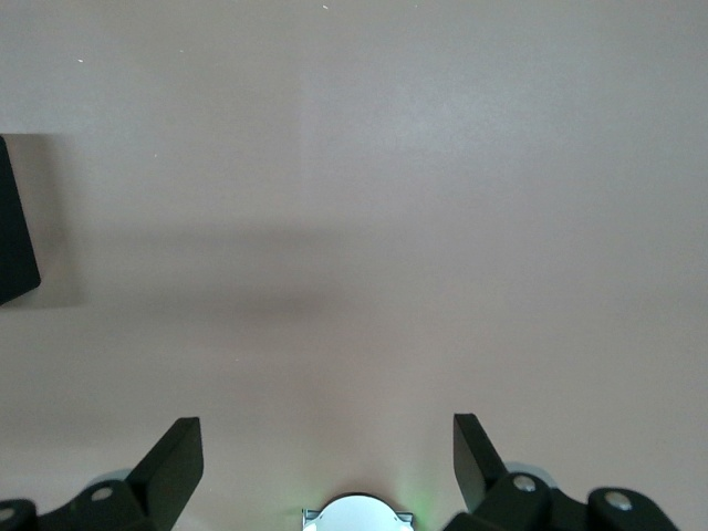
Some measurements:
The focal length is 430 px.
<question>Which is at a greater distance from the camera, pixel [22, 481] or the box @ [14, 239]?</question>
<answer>pixel [22, 481]</answer>
